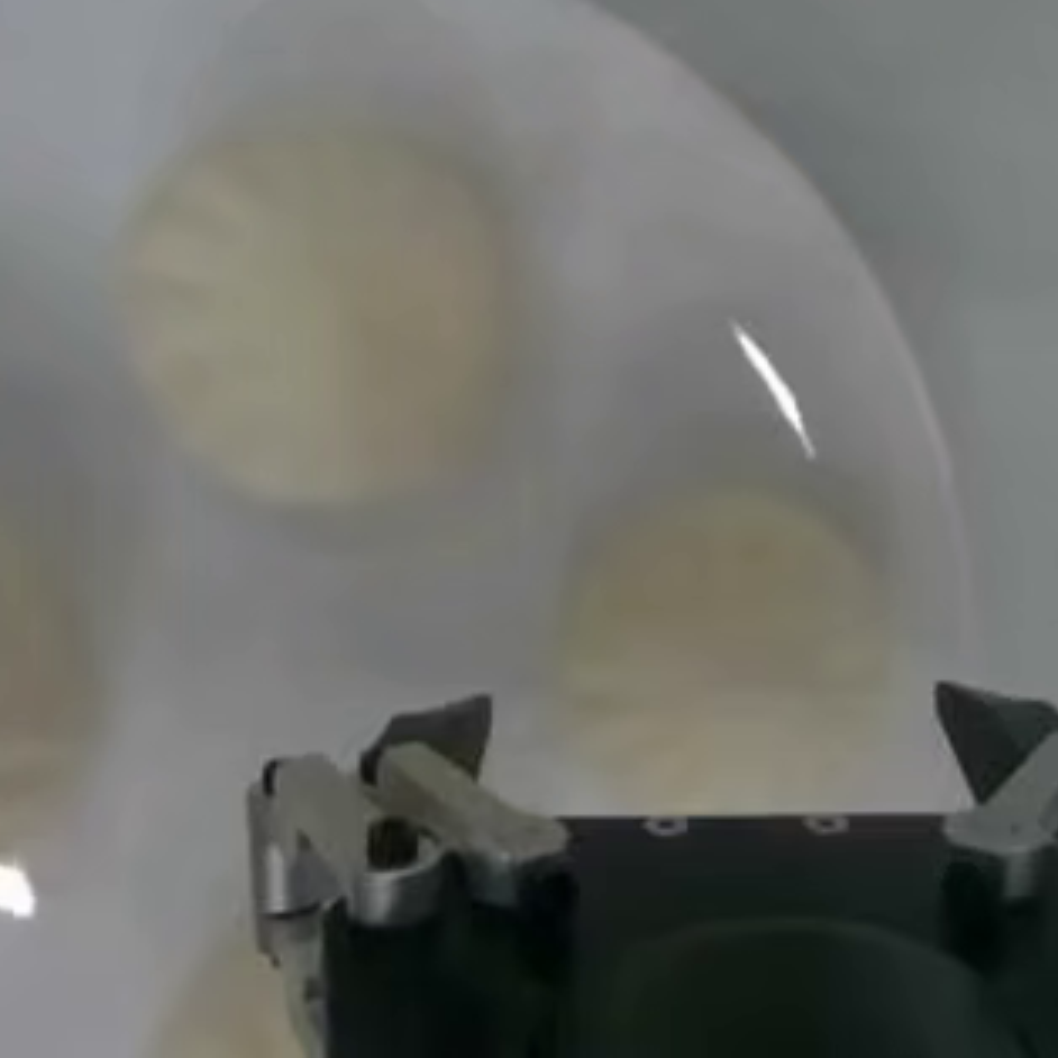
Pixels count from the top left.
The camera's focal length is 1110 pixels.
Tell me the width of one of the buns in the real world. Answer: approximately 0.081 metres
